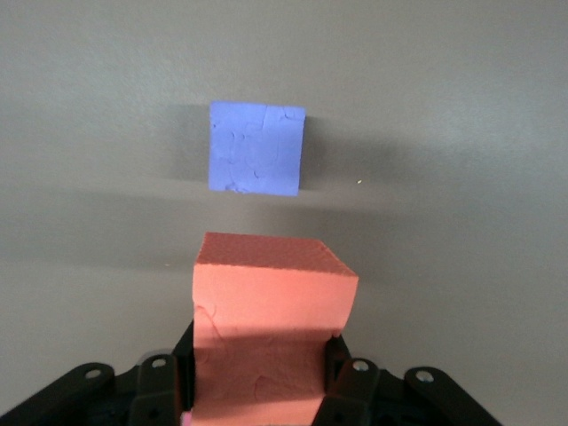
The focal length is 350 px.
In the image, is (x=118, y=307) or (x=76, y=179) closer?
(x=76, y=179)

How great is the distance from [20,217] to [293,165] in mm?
232

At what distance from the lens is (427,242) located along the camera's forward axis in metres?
0.32

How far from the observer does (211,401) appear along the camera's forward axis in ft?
0.40

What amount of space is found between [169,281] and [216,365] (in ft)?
0.67

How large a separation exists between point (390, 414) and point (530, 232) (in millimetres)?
301

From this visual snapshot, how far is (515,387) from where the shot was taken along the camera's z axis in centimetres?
37.0

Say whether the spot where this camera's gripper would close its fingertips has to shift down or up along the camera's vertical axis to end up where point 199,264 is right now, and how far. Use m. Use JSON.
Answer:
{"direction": "up", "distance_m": 0.047}

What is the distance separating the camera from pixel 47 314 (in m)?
0.30

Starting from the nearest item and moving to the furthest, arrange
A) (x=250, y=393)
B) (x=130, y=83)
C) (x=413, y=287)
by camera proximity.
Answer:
(x=250, y=393) → (x=130, y=83) → (x=413, y=287)

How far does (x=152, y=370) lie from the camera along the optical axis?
0.361ft

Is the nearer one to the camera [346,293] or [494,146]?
[346,293]

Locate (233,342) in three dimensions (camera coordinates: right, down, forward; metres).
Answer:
(-0.019, 0.044, 0.121)

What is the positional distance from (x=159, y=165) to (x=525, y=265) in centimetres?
35.4

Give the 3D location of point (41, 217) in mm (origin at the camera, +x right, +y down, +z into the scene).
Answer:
(-204, 1, 283)

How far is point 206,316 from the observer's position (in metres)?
0.12

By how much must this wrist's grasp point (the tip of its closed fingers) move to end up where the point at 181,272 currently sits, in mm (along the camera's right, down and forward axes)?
(-83, -13, 141)

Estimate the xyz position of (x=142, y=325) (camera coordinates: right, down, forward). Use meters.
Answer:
(-0.133, 0.100, 0.315)

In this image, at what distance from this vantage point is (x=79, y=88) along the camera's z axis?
0.856 feet

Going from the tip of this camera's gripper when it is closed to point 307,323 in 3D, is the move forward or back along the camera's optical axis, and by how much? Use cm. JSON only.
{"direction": "back", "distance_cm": 4.0}

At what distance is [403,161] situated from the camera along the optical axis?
29.7 cm

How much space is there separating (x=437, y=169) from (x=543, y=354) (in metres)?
0.24

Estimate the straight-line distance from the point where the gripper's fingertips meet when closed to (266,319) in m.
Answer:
0.05

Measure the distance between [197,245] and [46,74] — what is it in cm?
17.3

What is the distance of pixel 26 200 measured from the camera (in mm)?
278

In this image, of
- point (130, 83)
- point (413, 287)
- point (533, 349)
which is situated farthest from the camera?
point (533, 349)

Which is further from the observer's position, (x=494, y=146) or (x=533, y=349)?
(x=533, y=349)
